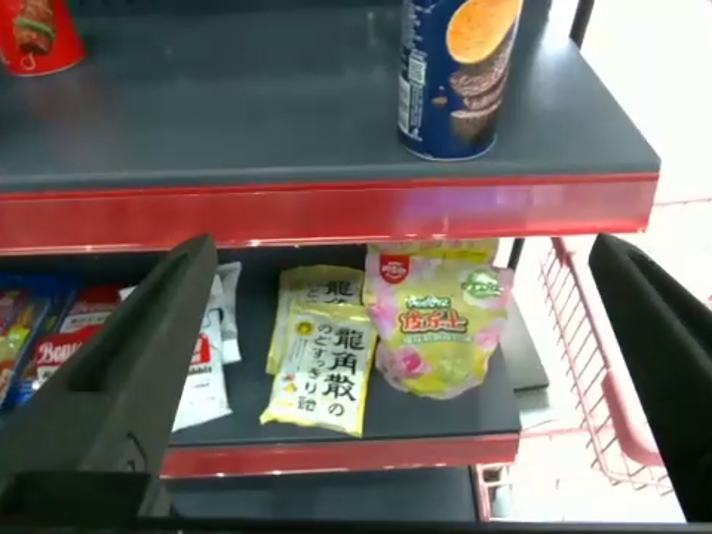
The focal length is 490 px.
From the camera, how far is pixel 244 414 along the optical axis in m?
0.642

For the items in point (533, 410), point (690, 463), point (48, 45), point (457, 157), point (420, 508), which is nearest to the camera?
point (690, 463)

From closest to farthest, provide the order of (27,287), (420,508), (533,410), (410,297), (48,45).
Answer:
(48,45)
(410,297)
(27,287)
(420,508)
(533,410)

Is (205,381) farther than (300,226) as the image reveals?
Yes

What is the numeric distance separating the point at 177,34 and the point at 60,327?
486mm

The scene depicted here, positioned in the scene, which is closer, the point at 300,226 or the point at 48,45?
the point at 300,226

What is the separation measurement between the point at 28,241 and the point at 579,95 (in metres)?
0.400

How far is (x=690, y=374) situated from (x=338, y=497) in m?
0.968

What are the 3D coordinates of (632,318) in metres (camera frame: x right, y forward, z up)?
(0.060, 0.104, -0.011)

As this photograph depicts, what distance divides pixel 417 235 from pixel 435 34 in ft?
0.391

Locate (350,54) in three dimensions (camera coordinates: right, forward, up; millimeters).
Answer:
(-5, 432, 190)

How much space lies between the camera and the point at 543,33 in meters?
0.447

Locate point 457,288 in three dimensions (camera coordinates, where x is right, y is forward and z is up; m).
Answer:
(0.116, 0.555, -0.025)

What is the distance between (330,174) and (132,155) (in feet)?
0.443

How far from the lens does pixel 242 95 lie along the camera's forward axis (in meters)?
0.381

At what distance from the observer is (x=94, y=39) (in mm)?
475

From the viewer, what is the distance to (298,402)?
631 mm

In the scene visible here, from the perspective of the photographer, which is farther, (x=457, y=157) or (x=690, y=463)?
(x=457, y=157)

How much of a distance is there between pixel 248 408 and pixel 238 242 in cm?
39.8

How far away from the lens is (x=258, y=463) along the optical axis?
2.076 feet

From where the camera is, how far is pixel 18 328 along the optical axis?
27.92 inches

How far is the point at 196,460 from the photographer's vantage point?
0.630 metres

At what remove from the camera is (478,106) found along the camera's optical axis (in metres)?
0.281
